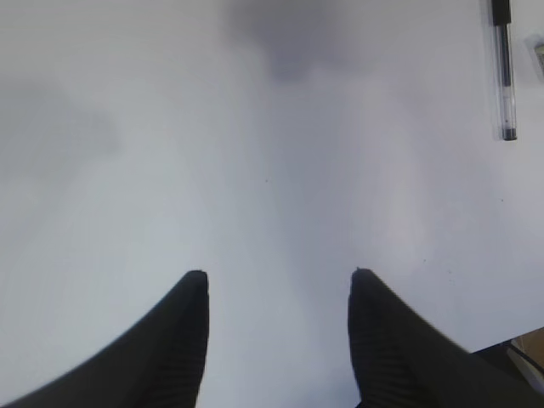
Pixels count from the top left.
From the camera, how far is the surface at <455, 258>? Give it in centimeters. Looks like 32.0 cm.
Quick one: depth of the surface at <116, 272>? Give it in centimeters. 29.3 cm, roughly.
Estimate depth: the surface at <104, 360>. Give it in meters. 0.075 m, roughly.
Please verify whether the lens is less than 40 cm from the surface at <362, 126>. Yes
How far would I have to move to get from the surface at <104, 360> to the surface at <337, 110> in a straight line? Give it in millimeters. It comes to 247 mm.
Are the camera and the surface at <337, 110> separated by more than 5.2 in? Yes
